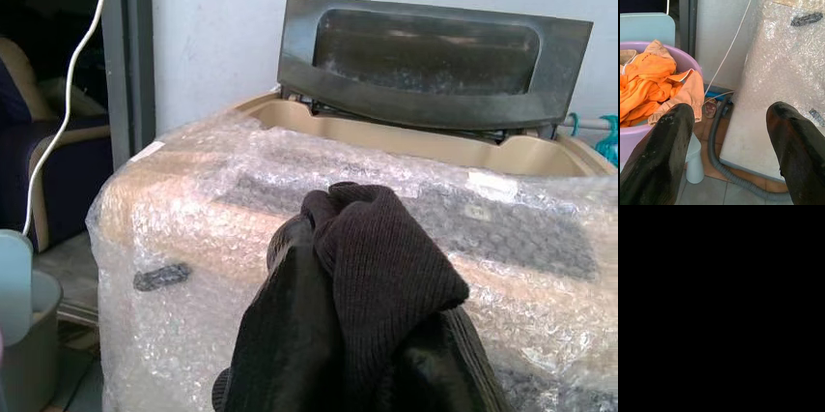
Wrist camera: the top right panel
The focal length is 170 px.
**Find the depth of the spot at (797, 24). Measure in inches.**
about 13.6 in

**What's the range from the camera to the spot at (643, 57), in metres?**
about 0.433 m

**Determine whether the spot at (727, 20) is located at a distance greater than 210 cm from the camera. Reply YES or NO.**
NO

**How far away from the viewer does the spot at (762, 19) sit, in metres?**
about 0.380 m

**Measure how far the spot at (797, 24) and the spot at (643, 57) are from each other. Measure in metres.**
about 0.362 m

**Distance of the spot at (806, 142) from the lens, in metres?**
about 0.064 m

